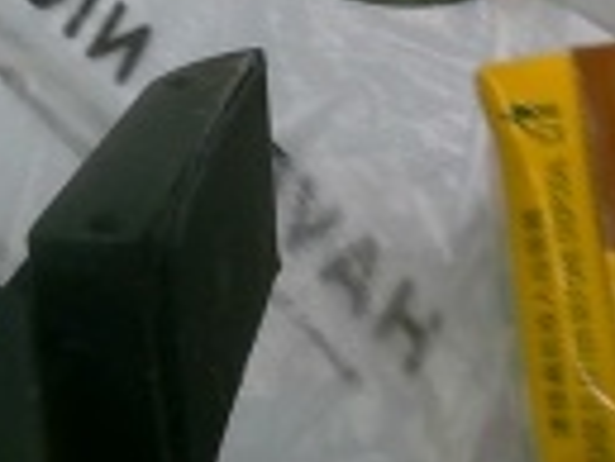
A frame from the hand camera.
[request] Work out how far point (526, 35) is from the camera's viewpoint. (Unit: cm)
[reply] 22.4 cm
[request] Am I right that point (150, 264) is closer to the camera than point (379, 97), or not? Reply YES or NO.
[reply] YES
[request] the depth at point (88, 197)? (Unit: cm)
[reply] 8.0 cm
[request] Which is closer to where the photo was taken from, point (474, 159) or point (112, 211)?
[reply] Point (112, 211)
